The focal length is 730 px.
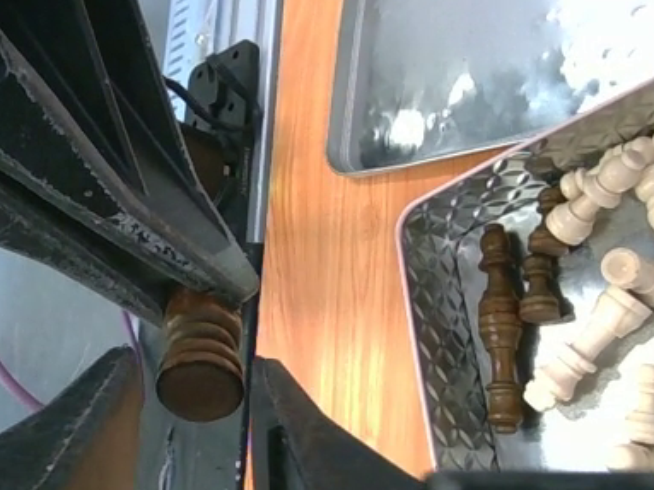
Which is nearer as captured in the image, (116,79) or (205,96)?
(116,79)

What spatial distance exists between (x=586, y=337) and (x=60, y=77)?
22.1cm

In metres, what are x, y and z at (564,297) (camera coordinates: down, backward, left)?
(0.022, -0.317, -0.096)

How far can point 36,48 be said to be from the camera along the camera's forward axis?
137 millimetres

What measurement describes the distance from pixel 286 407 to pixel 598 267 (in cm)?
23.3

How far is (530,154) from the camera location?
305 mm

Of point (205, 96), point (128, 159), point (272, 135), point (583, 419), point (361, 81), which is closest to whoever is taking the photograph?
point (128, 159)

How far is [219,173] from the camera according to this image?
0.48 metres

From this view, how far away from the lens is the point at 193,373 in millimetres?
135

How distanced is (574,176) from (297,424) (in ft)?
0.79

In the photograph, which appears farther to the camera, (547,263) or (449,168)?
(449,168)

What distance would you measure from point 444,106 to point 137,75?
9.73 inches

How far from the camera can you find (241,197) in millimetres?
478

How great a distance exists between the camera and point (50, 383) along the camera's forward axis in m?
0.60

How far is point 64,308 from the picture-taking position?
0.62 meters

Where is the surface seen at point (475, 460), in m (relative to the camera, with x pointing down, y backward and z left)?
(0.087, -0.304, -0.059)

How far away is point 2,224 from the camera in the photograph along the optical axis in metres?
0.12

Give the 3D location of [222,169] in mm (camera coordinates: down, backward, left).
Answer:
(-49, -478, 70)

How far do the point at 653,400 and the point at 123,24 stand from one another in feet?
0.72

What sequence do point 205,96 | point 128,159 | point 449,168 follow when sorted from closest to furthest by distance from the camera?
point 128,159
point 449,168
point 205,96

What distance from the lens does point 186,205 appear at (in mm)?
157

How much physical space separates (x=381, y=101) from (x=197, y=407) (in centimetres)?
30.6

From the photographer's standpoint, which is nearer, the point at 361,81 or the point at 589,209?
the point at 589,209
